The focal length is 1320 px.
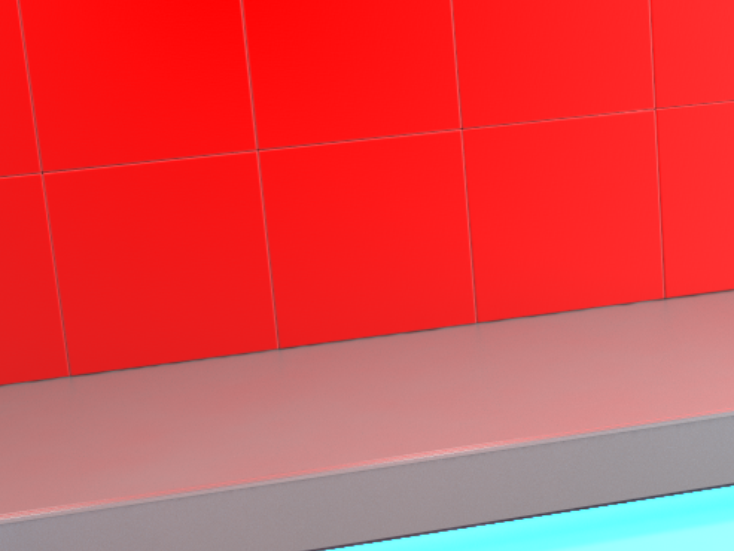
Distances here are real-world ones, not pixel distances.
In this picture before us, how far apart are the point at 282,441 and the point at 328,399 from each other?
0.23 metres

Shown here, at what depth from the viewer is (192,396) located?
3043 millimetres

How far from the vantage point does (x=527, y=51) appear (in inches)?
126

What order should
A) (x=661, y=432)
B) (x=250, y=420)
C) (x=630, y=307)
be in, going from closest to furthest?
1. (x=661, y=432)
2. (x=250, y=420)
3. (x=630, y=307)

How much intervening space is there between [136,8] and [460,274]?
1018 mm

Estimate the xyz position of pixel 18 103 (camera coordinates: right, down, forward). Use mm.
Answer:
(-801, -399, 3100)

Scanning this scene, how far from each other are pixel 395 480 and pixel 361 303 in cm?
81

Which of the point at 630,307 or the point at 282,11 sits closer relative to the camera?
the point at 282,11

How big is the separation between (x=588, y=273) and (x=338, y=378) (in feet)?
2.42

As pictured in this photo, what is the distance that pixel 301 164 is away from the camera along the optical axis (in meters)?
3.21

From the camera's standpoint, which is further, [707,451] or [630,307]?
[630,307]

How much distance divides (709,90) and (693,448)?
3.49 feet

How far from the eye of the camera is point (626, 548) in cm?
266

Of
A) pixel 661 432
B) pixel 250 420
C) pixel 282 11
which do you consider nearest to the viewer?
pixel 661 432

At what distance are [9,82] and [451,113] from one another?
1.04 m

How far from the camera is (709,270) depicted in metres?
3.39

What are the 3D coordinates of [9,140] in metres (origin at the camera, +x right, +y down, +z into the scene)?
(-0.82, -0.31, 3.12)

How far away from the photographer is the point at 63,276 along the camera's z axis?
321 centimetres

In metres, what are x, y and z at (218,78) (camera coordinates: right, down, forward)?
(-0.35, -0.47, 3.14)

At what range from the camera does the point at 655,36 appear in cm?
323

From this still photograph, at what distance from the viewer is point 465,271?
10.9ft

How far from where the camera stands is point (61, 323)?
3.24 metres

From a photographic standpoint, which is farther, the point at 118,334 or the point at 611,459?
the point at 118,334
